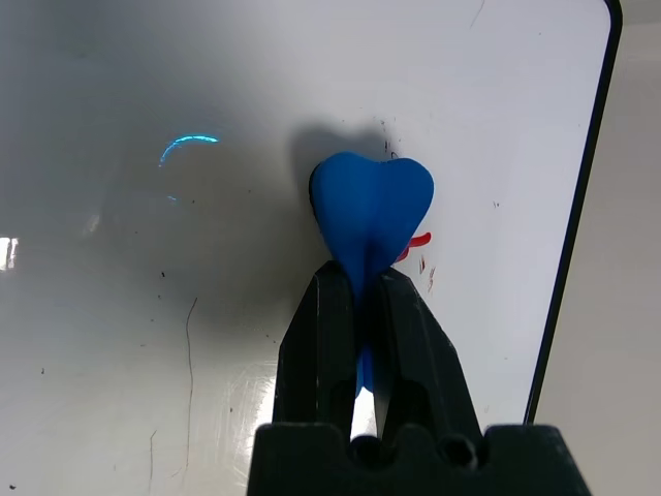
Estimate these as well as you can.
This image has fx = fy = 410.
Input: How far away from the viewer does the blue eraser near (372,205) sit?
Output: Roughly 114 mm.
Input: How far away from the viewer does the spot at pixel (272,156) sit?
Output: Roughly 118 mm.
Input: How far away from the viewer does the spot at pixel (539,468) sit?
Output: Roughly 60 mm.
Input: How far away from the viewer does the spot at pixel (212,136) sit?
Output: Roughly 107 mm.
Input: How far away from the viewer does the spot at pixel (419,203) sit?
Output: Roughly 118 mm.
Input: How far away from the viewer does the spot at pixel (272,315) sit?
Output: Roughly 130 mm.
